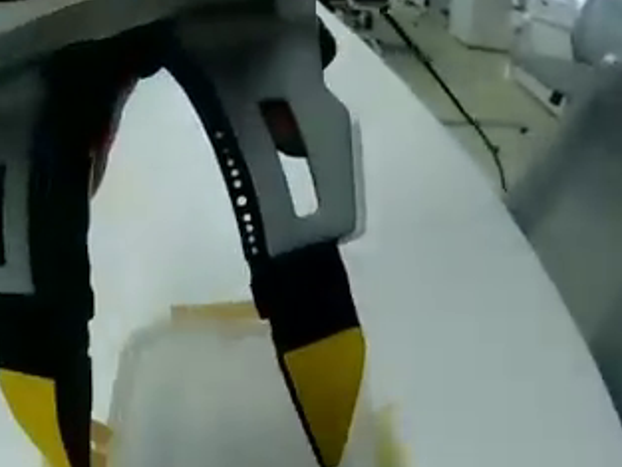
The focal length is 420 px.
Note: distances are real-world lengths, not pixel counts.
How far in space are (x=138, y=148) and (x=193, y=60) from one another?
1.295 feet

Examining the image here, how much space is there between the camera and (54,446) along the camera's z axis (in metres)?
0.095

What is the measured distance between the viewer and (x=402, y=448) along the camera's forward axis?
205 millimetres

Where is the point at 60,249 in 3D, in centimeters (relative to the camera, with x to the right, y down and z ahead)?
(-6.3, 0.3, 9.4)

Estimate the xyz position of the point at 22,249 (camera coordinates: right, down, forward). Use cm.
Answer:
(-7.0, 0.2, 8.6)

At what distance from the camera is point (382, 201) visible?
0.365 meters

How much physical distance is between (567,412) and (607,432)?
0.119 feet

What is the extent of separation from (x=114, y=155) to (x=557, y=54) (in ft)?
7.380

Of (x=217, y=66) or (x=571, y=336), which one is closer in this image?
(x=217, y=66)

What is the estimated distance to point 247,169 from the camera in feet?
0.305

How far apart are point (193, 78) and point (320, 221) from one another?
0.045 metres

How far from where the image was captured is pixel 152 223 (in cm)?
34.2

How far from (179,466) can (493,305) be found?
0.763 feet

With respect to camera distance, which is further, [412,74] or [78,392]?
[412,74]

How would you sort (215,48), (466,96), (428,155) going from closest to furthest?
(215,48), (428,155), (466,96)

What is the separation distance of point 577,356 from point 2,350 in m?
0.322

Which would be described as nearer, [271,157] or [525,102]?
[271,157]

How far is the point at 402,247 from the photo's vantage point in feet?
1.057

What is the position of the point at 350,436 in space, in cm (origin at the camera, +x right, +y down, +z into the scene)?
(2.4, 10.9, 21.1)

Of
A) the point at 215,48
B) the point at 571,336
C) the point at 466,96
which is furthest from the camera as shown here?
the point at 466,96

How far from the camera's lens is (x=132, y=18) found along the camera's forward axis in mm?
78

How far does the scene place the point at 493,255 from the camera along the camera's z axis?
31.9 centimetres

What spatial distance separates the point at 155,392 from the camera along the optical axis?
0.226 metres
